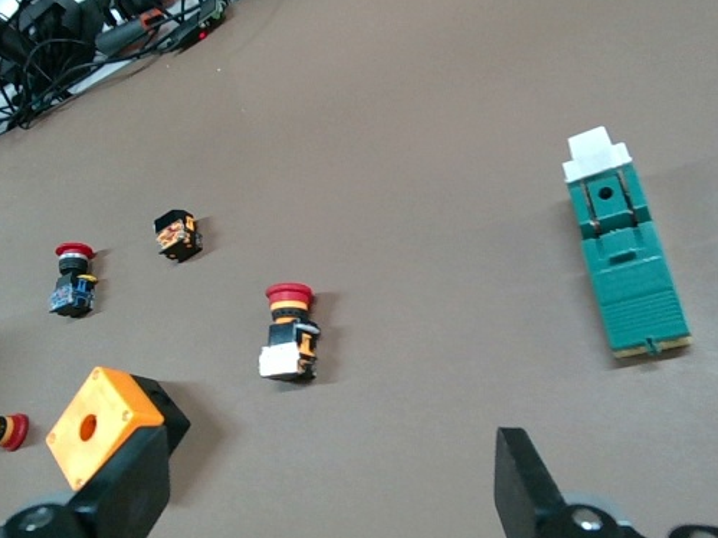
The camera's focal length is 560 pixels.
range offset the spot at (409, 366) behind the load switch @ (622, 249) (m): 0.086
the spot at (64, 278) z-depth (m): 0.617
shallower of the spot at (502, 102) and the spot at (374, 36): spot at (502, 102)
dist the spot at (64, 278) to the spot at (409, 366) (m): 0.419
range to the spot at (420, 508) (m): 0.371
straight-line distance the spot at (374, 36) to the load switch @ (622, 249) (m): 0.348
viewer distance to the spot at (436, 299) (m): 0.419
